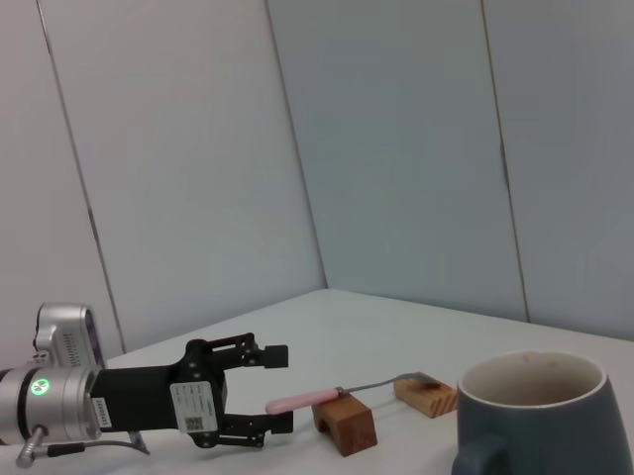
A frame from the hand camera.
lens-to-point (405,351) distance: 25.8 inches.
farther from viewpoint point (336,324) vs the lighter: Not visible.
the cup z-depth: 11.7 inches.
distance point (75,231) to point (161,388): 18.4 inches.
